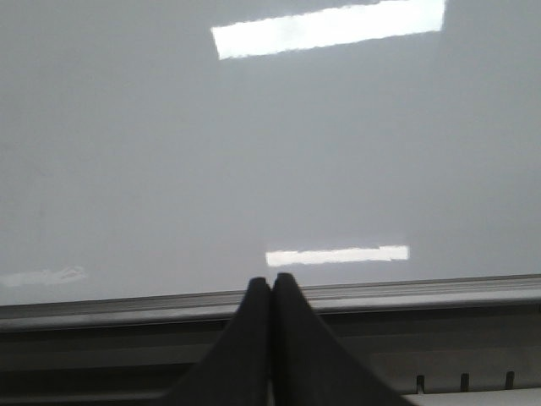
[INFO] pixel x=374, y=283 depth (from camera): 0.321 metres.
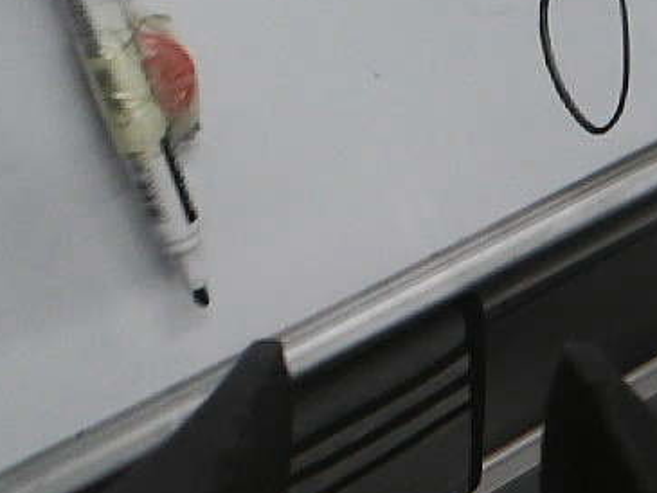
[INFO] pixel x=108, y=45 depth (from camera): 0.245 metres.
